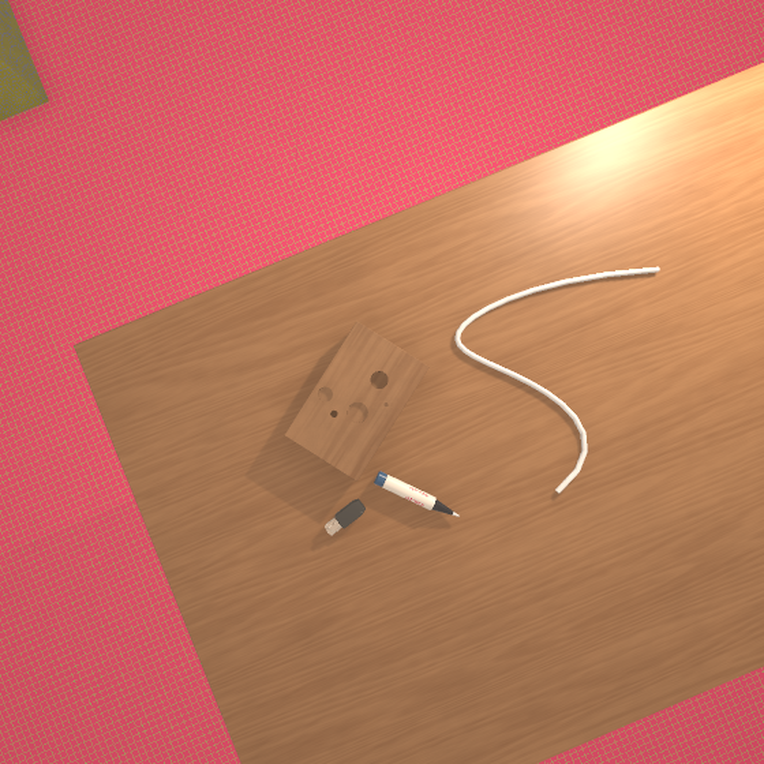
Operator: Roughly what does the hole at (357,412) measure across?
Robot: 2.1 cm
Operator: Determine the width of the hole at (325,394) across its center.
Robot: 1.5 cm
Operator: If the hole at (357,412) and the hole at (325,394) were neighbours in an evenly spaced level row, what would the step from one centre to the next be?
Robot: 3.7 cm
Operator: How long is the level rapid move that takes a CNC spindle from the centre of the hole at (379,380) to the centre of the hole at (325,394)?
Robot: 5.5 cm
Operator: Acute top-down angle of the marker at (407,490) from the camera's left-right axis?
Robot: 25°
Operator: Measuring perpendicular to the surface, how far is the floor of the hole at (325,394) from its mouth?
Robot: 0.4 cm
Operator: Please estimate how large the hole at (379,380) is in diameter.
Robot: 1.8 cm
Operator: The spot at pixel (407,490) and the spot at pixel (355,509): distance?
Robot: 5.7 cm
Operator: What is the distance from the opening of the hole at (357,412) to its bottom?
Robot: 0.3 cm
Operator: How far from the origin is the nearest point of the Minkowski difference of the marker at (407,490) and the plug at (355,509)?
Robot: 2.4 cm
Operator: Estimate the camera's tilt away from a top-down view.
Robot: 1°
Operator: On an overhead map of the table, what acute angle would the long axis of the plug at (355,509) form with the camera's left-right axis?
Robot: 37°
